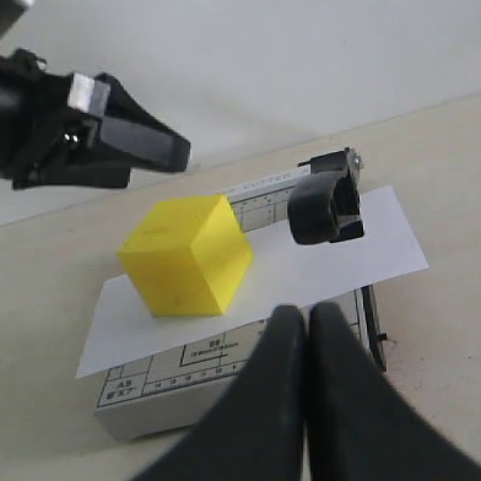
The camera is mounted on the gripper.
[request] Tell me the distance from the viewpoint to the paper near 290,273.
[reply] ~17.2 inches
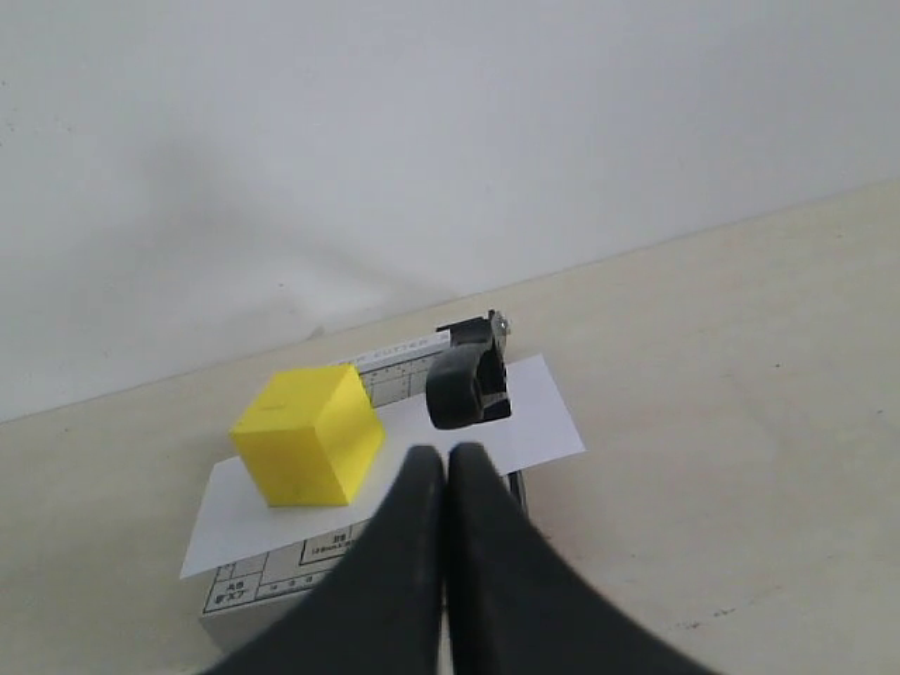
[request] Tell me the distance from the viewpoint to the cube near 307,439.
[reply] ~15.8 inches
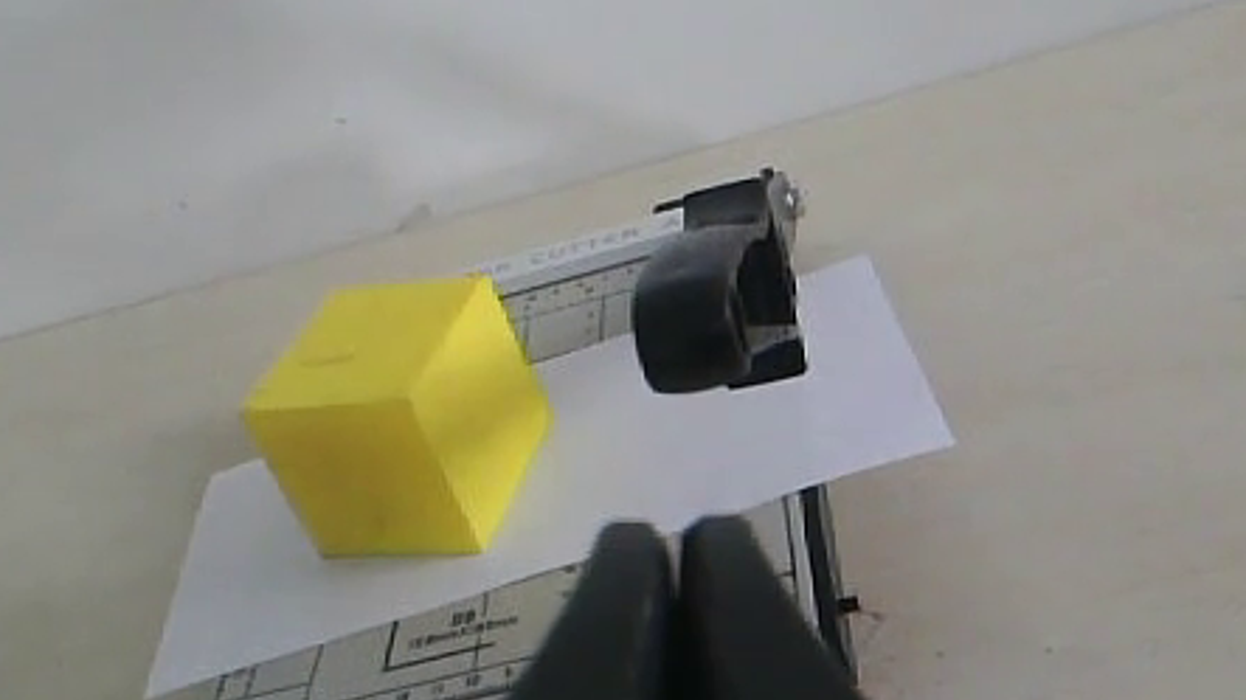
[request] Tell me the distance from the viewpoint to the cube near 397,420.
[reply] ~15.6 inches
